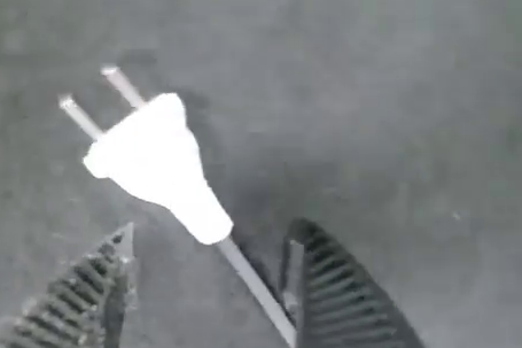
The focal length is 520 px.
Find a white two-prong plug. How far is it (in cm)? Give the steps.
Location: (149, 152)
Edges: (106, 177), (195, 140)
Size in pixels = sqrt((195 - 106)**2 + (177 - 140)**2) = 96 px
Actual size ~ 2.4 cm
Depth = focal length * actual size / size in pixels = 520 * 2.4 / 96 = 13.0 cm
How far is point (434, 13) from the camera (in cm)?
11.4
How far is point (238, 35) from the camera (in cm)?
11.8
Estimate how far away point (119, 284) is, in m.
0.110
